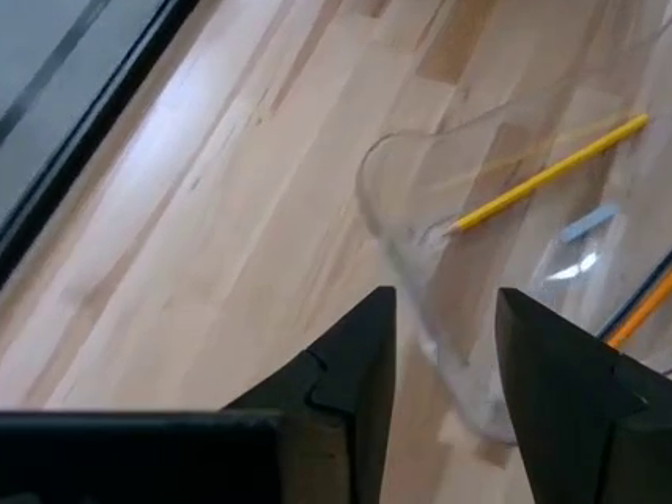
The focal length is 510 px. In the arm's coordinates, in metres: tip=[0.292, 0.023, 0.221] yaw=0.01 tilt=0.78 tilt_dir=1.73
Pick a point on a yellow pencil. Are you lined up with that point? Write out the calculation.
Yellow pencil: at (472, 219)
Going straight down, the gripper lands at: (480, 405)
Error right in the picture ≈ 0.001 m
Error up in the picture ≈ 0.125 m
Picture right, in the arm's axes = (cos(yaw), sin(yaw)) = (cos(0.01), sin(0.01)) = (1.000, 0.010)
Picture up, in the arm's axes = (-sin(yaw), cos(yaw)) = (-0.010, 1.000)
Move = error right × picture right + error up × picture up = 0.001 × (1.000, 0.010) + 0.125 × (-0.010, 1.000) = (0.000, 0.125) m
New position = tip + move = (0.292, 0.023) + (0.000, 0.125) = (0.292, 0.148) m
Length of the move = √(0.000² + 0.125²) = 0.125 m
Lined up (within 0.02 m)? 0.125 ≥ 0.02, so no
